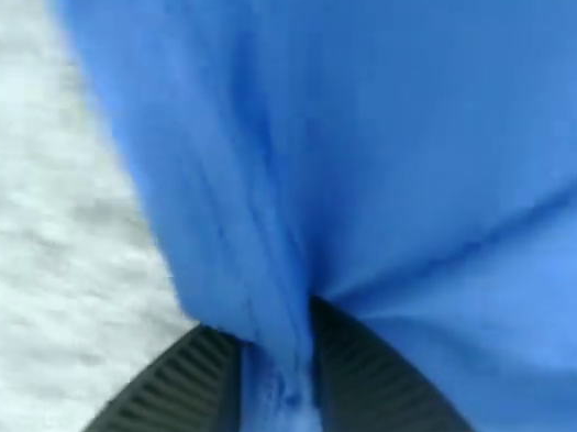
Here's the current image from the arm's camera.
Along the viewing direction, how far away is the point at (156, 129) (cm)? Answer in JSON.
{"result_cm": 9.5}

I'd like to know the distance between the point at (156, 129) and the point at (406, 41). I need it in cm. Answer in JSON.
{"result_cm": 4.9}

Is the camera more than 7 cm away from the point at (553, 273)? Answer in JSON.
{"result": true}

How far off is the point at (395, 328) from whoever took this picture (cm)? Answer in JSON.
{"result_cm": 12.3}

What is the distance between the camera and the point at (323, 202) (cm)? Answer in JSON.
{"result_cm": 10.6}

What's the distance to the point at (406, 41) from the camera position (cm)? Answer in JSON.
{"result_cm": 9.2}

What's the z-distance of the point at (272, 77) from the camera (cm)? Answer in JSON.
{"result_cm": 9.4}

